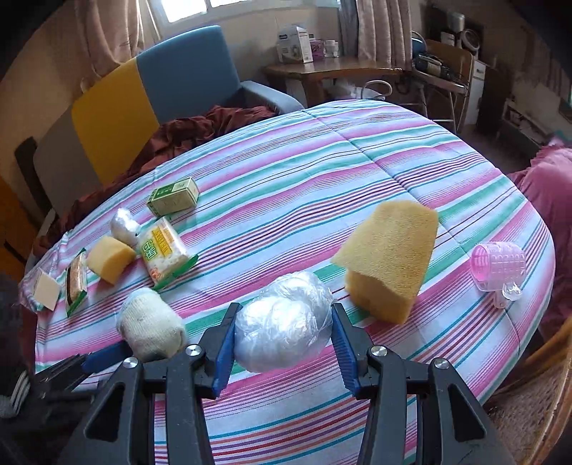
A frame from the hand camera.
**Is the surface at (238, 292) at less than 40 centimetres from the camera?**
yes

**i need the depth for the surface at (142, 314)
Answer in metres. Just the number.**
0.145

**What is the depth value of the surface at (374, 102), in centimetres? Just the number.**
41.0

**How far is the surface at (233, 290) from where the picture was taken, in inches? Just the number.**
7.6

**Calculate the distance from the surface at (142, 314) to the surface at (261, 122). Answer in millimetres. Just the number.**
413

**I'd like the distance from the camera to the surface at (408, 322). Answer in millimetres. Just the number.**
146

